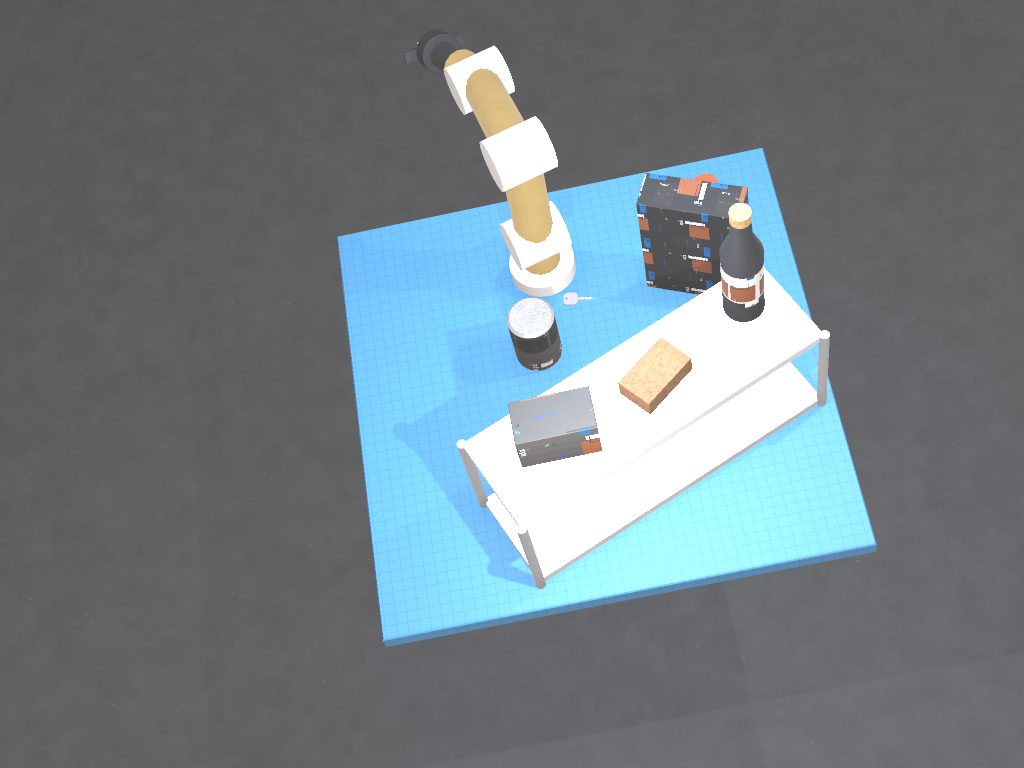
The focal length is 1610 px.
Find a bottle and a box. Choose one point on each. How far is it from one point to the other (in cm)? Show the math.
Bottle: at (742, 267), depth ≈ 217.8 cm
Box: at (554, 427), depth ≈ 218.0 cm
Gap in the image plane ≈ 33.4 cm
Depth gap = 218.0 - 217.8 = 0.2 cm
Total distance = √(gap in the image plane² + depth gap²) = √(33.4² + 0.2²) = 33.4 cm
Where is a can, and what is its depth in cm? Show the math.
Pixel: (534, 333)
Edge pixels: (512, 340), (557, 327)
Size in pixels = √((557 - 512)² + (340 - 327)²) = 47 px
True size ≈ 7.2 cm
Depth = focal length × true size / size in pixels = 1610 × 7.2 / 47 = 246.6 cm
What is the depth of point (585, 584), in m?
2.358
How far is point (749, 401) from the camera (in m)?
2.448
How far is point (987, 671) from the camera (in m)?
2.884
